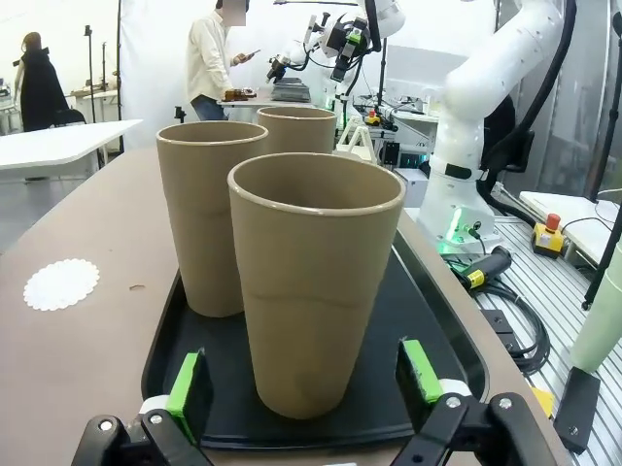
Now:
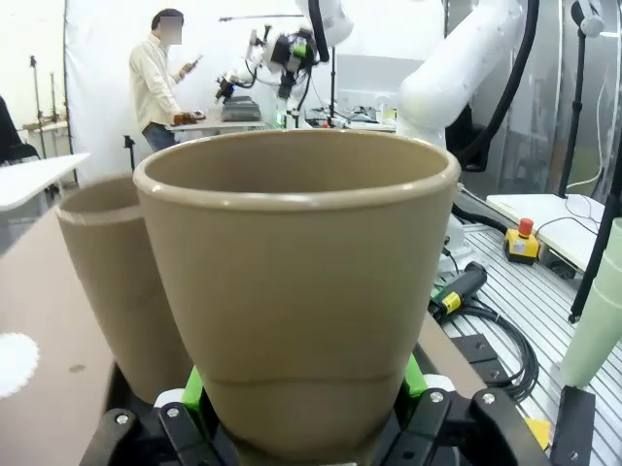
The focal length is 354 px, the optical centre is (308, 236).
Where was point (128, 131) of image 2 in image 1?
[179, 102]
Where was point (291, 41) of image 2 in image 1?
[346, 28]
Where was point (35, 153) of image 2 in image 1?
[81, 119]
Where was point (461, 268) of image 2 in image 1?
[488, 251]
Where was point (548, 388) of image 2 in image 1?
[557, 367]
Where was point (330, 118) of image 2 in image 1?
[378, 106]
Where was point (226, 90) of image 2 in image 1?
[278, 71]
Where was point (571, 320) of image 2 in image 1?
[584, 308]
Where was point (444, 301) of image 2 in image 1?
[469, 276]
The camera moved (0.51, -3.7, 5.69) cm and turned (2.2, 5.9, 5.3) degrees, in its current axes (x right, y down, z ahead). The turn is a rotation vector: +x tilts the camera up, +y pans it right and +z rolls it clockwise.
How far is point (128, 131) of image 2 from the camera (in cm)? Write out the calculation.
Match in image 1: (179, 102)
Lens distortion: too large to triangulate
Depth ≈ 240.9 cm
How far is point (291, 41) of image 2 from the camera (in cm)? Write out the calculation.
Match in image 1: (346, 28)
Lens distortion: too large to triangulate
Depth ≈ 60.7 cm
